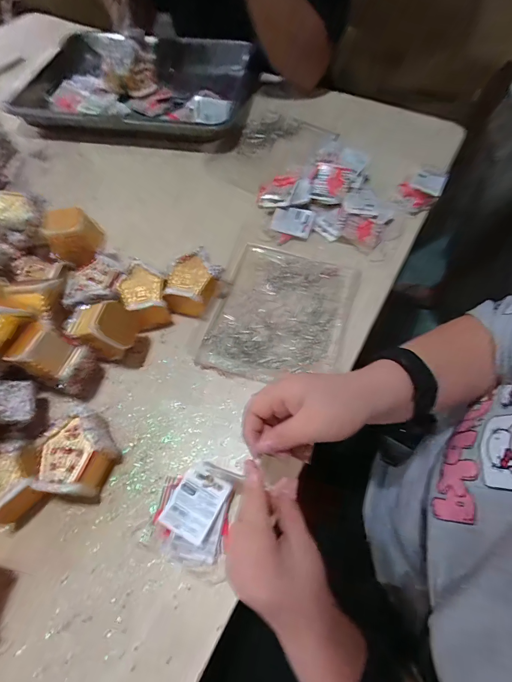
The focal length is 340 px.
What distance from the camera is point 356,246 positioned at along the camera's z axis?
49.2cm

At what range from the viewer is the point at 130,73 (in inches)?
24.90

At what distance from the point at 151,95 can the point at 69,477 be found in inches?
27.62

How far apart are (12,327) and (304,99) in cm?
65.9

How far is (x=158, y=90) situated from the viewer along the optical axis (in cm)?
66.3

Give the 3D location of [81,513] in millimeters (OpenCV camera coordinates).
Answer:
(-172, 170, 330)

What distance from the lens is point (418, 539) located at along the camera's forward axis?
1.112ft

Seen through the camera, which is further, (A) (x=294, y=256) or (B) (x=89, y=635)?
(A) (x=294, y=256)

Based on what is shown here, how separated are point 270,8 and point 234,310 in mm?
682

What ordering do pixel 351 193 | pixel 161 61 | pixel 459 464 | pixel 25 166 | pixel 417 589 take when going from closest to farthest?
pixel 459 464, pixel 417 589, pixel 351 193, pixel 25 166, pixel 161 61

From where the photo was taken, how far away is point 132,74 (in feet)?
2.080

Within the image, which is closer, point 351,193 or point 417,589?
point 417,589

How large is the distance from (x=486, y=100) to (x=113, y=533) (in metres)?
1.082

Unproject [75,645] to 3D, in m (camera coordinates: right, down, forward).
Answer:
(-0.155, 0.260, 0.287)

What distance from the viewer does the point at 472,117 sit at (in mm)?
797

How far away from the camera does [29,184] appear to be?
1.986 feet

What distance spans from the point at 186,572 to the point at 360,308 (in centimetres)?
35.5

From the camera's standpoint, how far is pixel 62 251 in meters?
0.442

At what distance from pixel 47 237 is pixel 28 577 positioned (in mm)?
367

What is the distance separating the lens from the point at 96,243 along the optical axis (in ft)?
1.482

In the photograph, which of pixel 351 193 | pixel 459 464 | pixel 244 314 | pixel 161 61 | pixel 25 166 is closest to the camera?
pixel 459 464

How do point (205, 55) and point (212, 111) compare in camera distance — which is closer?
point (212, 111)

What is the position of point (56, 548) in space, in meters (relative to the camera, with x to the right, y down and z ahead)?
(-0.188, 0.195, 0.316)
